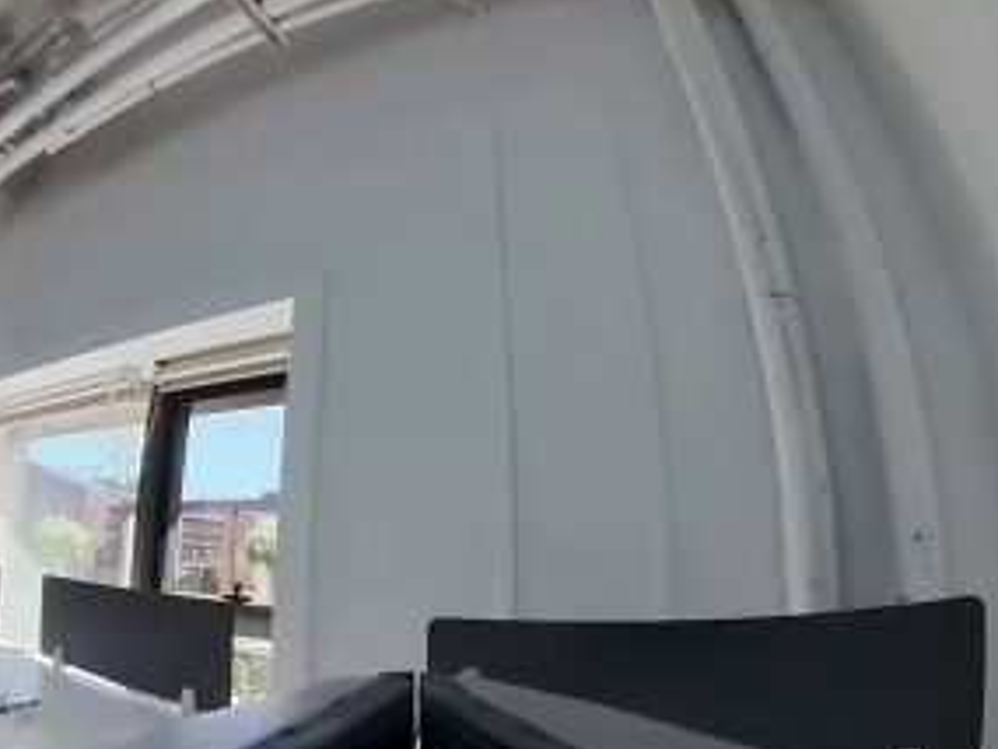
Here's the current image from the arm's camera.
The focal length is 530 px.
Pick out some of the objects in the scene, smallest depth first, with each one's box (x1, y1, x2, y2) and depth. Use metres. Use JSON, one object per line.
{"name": "window", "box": [144, 374, 284, 704], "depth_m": 1.649}
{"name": "window", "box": [14, 402, 144, 584], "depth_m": 1.821}

